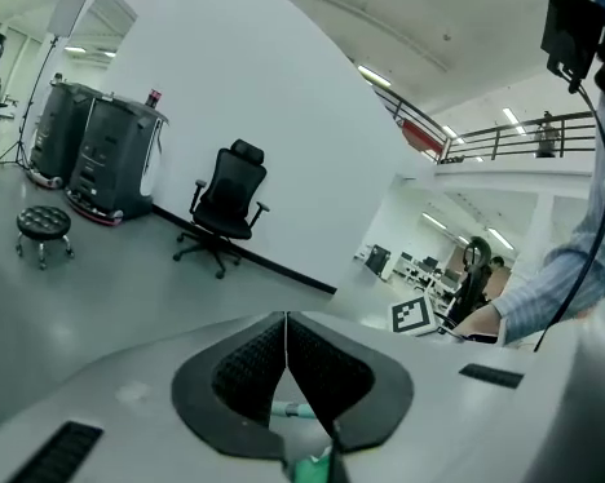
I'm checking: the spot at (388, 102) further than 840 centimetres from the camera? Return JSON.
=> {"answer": false}
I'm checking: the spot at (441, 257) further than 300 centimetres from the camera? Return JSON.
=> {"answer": true}
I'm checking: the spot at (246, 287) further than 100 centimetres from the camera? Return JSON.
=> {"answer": true}
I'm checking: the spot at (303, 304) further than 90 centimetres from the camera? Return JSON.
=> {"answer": true}
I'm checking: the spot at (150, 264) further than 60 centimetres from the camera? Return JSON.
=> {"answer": true}
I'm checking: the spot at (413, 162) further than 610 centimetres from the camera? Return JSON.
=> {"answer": false}
